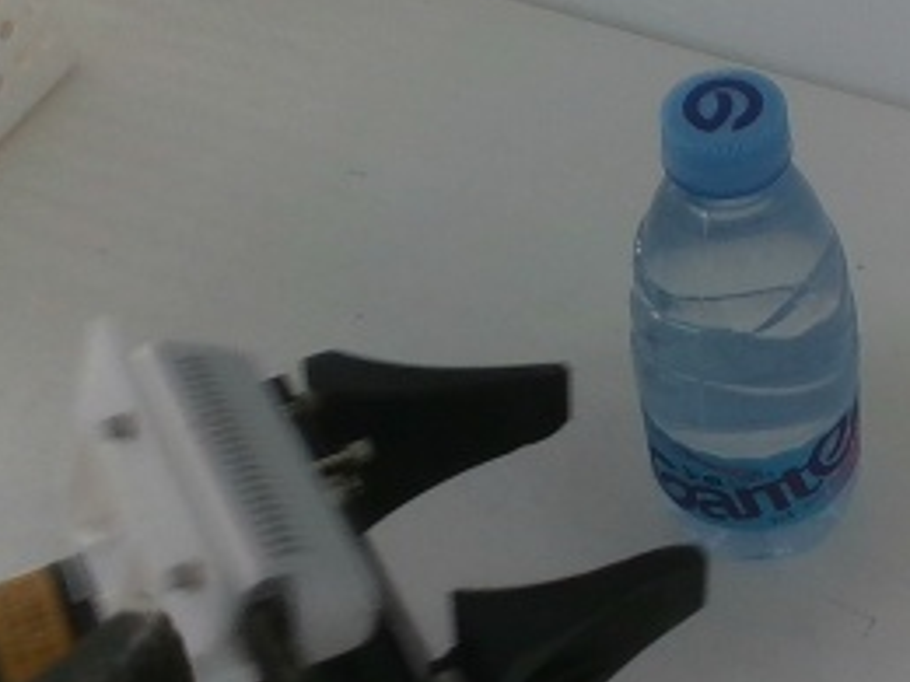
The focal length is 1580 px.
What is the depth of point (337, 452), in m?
0.408
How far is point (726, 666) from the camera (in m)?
0.462
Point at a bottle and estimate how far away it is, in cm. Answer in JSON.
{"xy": [750, 351], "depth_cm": 40.5}
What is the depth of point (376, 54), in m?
0.663
